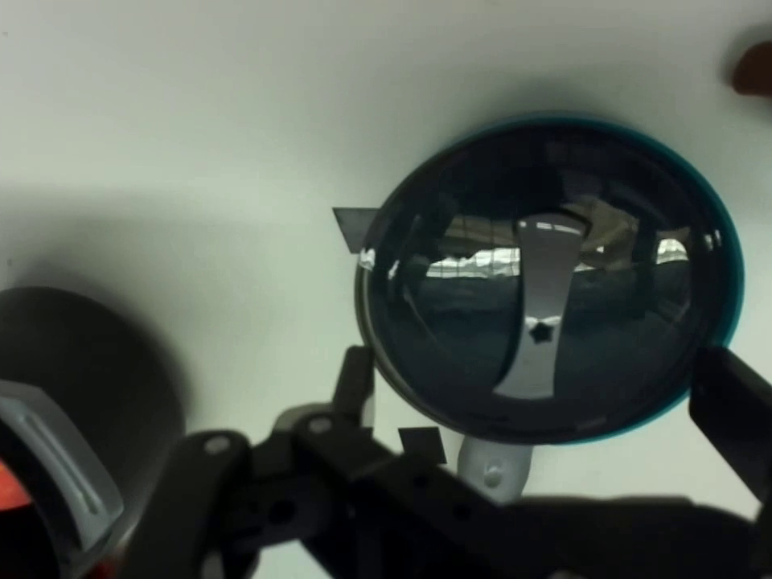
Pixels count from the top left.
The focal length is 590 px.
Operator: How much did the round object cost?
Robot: I can't tell its price from the photo.
Operator: Find the true width of the object located at [497, 299]. Tell me briefly.
Robot: About 11.3 centimetres.
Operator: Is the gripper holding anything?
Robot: Its black fingers are near the round dark object, but I can't see a clear grip on anything.
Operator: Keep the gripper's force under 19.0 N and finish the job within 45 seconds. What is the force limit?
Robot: 19.0 N
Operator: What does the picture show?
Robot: A glossy, dark round object with a teal rim sits on a white surface, with black gripper parts in front and a dark rounded object with a grey handle-like part at the left.
